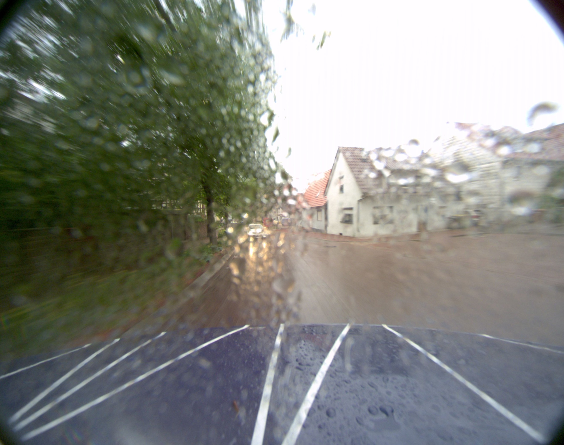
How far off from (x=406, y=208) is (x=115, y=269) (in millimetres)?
16931

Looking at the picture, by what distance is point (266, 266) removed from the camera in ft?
24.8

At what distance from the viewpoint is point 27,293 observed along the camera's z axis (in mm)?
4729

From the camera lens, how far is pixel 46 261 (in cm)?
516

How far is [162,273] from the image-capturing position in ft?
16.4

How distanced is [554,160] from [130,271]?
3126cm

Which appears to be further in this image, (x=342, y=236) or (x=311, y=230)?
(x=311, y=230)

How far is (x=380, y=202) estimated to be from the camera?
1386 cm

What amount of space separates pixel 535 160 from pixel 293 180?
26.1 metres

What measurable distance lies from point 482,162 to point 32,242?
27341mm

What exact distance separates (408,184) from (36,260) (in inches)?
716

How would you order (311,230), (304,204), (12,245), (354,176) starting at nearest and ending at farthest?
(12,245)
(354,176)
(311,230)
(304,204)

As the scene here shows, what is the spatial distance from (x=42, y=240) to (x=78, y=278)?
1.48 metres

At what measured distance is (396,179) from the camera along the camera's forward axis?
14.0 m

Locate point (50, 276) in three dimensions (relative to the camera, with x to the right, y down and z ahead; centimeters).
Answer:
(-615, 136, 524)

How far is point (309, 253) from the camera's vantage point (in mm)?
9869

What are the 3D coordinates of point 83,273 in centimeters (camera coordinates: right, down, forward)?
(-647, 158, 641)

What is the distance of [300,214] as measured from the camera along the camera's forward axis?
91.4 ft

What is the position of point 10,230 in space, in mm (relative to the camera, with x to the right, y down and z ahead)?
(-9172, 185, 6653)

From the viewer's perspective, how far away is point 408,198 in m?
14.3

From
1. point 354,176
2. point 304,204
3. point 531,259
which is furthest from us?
point 304,204

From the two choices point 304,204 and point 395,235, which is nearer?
point 395,235

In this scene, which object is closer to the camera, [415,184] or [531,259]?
[531,259]
